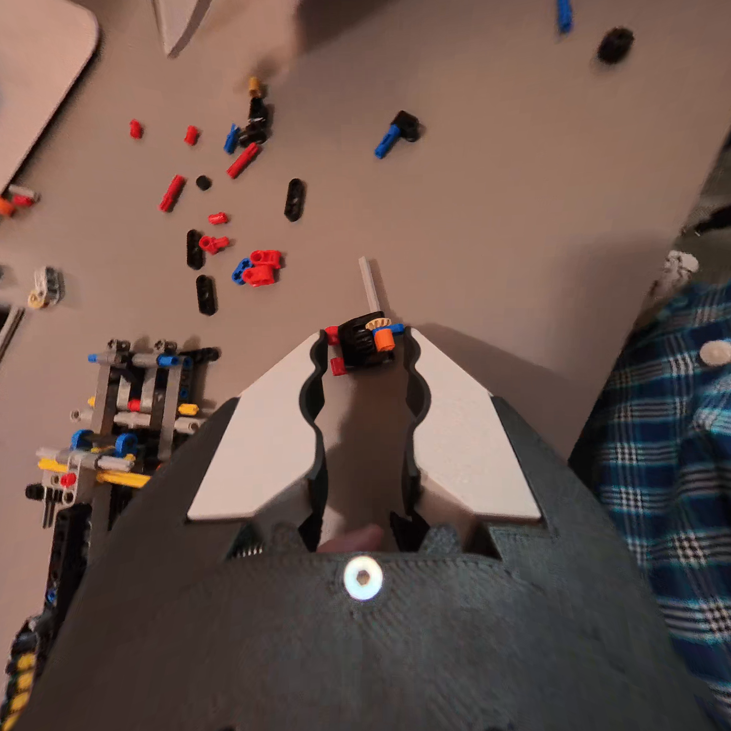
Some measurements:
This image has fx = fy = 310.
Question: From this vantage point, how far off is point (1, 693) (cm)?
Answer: 16.7

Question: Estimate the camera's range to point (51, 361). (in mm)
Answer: 190

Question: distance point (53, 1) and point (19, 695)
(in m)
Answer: 0.427

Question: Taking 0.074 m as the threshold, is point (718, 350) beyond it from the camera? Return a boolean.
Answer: true

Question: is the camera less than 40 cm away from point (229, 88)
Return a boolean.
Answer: true

